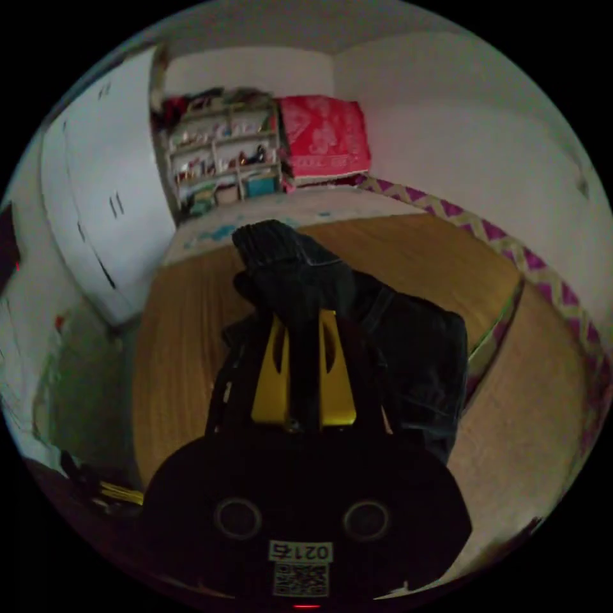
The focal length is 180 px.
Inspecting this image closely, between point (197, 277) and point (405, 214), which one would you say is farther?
point (405, 214)

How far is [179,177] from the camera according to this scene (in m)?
1.584

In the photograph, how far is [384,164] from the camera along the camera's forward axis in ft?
5.808

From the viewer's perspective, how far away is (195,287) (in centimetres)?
69.7

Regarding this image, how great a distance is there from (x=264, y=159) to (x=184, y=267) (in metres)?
2.048

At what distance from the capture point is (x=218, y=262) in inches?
32.70

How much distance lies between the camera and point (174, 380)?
1.338ft

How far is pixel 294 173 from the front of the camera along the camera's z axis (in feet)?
6.035

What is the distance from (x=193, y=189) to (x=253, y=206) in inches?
43.36

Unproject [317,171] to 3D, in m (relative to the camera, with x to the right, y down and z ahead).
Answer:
(0.127, -1.762, 1.887)

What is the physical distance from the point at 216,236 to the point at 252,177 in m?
1.563

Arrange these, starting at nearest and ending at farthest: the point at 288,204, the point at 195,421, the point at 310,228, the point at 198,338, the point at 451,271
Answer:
1. the point at 195,421
2. the point at 198,338
3. the point at 451,271
4. the point at 310,228
5. the point at 288,204

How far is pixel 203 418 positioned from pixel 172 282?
68.9 cm

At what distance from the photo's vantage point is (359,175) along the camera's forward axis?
2.105 meters

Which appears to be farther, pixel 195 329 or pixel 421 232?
pixel 421 232

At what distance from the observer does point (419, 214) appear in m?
1.406

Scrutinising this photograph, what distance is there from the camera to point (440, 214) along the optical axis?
1496mm

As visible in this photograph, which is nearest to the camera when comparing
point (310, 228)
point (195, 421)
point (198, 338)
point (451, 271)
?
point (195, 421)

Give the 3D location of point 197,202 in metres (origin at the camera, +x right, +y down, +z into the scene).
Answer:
(-1.320, -1.317, 1.716)

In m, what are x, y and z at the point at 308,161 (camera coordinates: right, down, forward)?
(0.014, -1.845, 1.793)

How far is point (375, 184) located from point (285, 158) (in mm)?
1271

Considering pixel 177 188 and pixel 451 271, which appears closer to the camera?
pixel 451 271

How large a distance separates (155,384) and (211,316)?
289 millimetres
